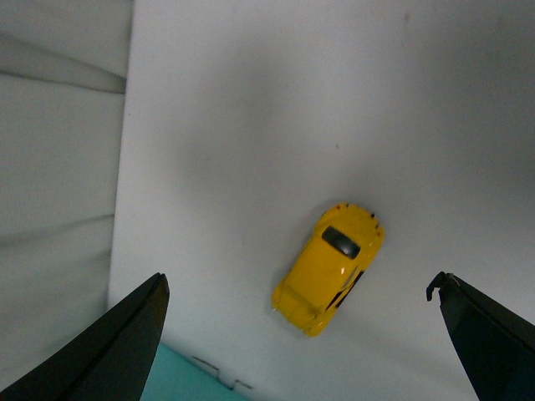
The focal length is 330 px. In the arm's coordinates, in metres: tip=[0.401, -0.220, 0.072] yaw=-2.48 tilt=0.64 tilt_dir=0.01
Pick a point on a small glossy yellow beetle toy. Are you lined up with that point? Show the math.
Small glossy yellow beetle toy: pixel (328, 269)
Going straight down, the gripper lands at: (389, 209)
Error right in the picture ~ -0.028 m
Error up in the picture ~ -0.036 m
Picture right, in the arm's axes = (cos(yaw), sin(yaw)) = (cos(-2.48), sin(-2.48)) = (-0.789, -0.614)
Picture up, in the arm's axes = (-sin(yaw), cos(yaw)) = (0.614, -0.789)
Move = error right * picture right + error up * picture up = -0.028 * (-0.789, -0.614) + (-0.036) * (0.614, -0.789) = (0.000, 0.046) m
Goal = tip + move = (0.401, -0.220) + (0.000, 0.046) = (0.401, -0.174) m
Length of the move = sqrt(0.000**2 + 0.046**2) = 0.046 m
Lined up (within 0.02 m)? 0.046 >= 0.02, so no
